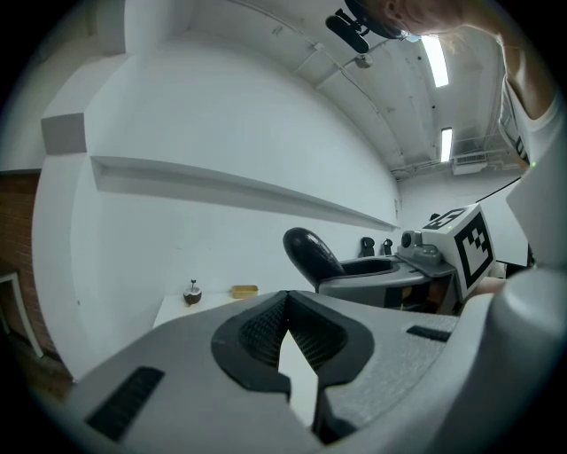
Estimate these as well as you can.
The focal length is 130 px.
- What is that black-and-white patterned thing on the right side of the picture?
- It is a white block with square black-and-white markers printed on its faces.
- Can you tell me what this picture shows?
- A wide, fisheye view from a gripper looks across a white-walled room, with a white surface holding small items, another gripper device on the right and part of a person at the top right.
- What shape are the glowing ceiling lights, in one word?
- Rectangular
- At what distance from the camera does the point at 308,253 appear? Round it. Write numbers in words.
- Thirteen centimetres.
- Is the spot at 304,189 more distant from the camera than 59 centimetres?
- Yes.
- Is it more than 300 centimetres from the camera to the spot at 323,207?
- No.
